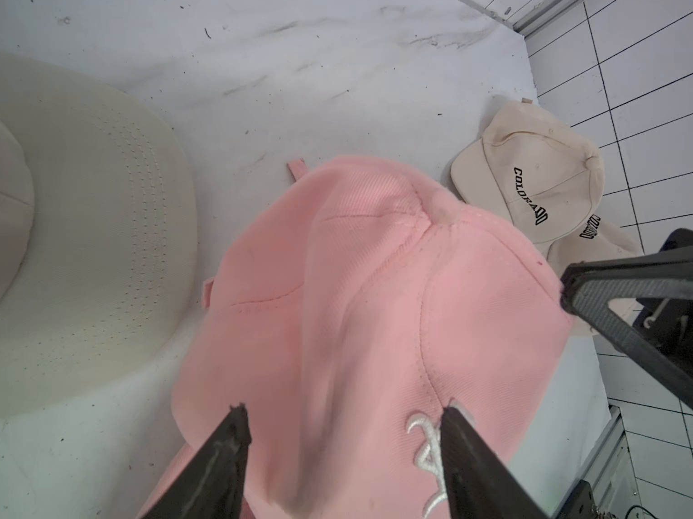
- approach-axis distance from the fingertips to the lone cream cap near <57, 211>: 85mm
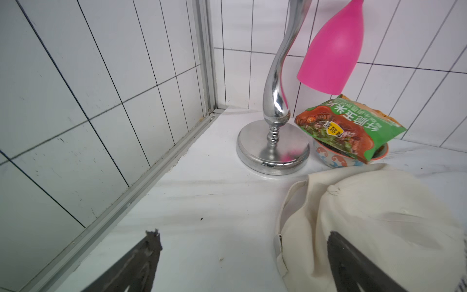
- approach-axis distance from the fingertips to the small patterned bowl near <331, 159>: 162mm
